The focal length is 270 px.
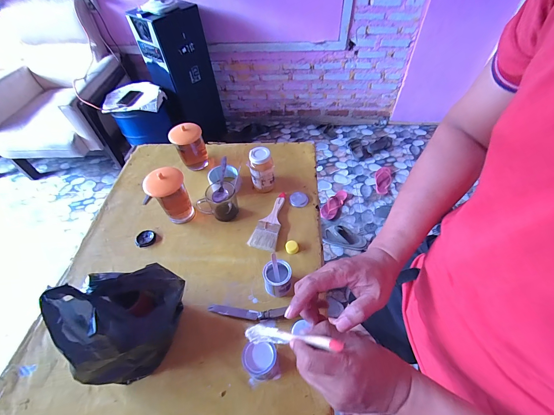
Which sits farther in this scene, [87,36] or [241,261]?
[87,36]

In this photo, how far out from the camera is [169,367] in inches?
18.92

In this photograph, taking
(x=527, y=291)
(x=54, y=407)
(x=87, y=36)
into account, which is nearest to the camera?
(x=527, y=291)

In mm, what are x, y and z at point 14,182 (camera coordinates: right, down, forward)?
(-1846, -172, 1954)

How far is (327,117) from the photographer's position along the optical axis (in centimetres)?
215.1

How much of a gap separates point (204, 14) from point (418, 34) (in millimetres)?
1306

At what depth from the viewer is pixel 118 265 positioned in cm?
63.1

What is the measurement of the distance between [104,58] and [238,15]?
3.019ft

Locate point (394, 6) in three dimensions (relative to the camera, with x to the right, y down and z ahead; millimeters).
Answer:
(694, -1181, 1613)

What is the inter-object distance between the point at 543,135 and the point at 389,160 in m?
1.794

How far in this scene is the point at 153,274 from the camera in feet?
1.367

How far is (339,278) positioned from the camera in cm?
31.5

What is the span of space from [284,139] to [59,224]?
5.333 feet

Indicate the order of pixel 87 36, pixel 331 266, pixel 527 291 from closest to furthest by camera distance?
pixel 527 291 < pixel 331 266 < pixel 87 36

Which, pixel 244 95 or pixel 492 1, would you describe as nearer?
pixel 492 1

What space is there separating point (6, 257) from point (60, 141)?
772 millimetres

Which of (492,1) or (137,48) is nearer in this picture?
(492,1)

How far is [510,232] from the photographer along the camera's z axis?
222 mm

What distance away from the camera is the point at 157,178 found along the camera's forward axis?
60.9 centimetres

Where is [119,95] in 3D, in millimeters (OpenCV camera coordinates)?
(-927, -658, 1637)

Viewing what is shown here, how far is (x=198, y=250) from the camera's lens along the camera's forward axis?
64.3 centimetres

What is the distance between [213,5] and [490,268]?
1936mm

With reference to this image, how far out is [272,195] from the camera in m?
0.746
